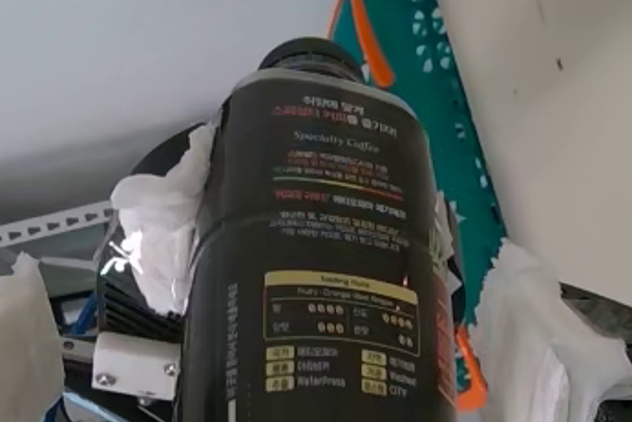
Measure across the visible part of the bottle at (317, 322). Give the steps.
True size ≈ 6.3 cm
Endpoints: (184, 314), (452, 332)
Size in pixels = sqrt((452 - 184)^2 + (332 - 314)^2) = 269 px
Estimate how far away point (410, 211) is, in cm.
17.9
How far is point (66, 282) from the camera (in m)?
1.333
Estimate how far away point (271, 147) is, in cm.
18.1
